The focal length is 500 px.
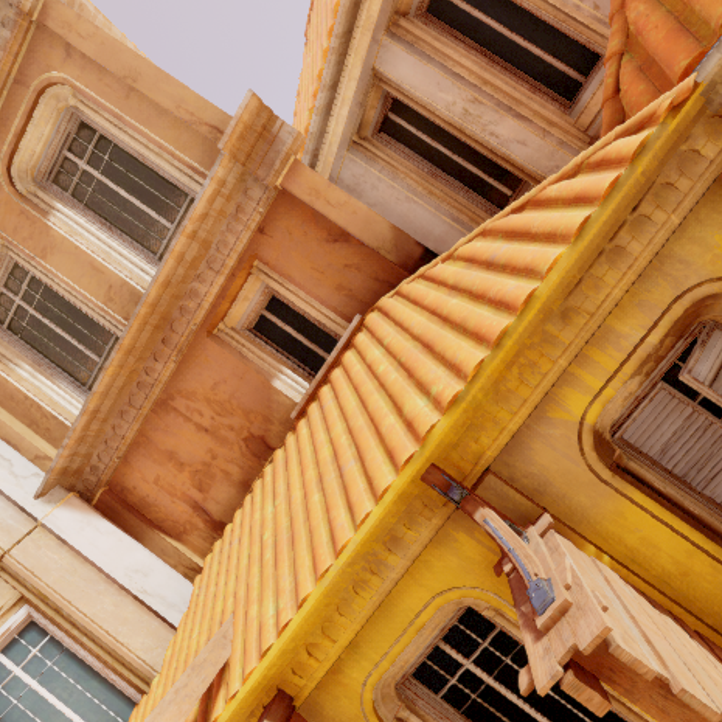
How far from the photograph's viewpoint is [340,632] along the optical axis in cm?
399

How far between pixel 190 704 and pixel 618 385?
402cm

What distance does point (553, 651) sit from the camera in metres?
2.38

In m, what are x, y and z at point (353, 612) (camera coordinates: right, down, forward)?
(-0.07, 2.12, 3.97)

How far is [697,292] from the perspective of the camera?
3.67 metres

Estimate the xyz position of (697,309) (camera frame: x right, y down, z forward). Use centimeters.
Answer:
(248, -35, 379)

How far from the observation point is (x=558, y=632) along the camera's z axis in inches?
96.8

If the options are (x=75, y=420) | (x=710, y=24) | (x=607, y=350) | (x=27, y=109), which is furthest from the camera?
(x=27, y=109)

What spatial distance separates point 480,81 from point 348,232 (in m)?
2.81

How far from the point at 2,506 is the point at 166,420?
243 centimetres

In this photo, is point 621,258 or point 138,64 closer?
point 621,258

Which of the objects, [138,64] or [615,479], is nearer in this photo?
[615,479]

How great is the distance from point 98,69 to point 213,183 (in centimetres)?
240

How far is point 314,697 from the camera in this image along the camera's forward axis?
4.22m

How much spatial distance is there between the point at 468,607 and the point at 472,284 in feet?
9.54

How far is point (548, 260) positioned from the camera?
128 inches

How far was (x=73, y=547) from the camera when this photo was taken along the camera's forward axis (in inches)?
247

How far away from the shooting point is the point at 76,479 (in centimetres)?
683

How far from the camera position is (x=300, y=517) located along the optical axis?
4500 millimetres

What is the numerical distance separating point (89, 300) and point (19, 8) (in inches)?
142

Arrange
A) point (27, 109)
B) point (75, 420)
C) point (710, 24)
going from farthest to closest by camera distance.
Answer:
1. point (27, 109)
2. point (75, 420)
3. point (710, 24)

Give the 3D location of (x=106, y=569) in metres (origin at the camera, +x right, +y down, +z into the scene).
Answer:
(-3.37, 2.76, 6.22)

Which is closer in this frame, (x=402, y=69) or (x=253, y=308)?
(x=253, y=308)
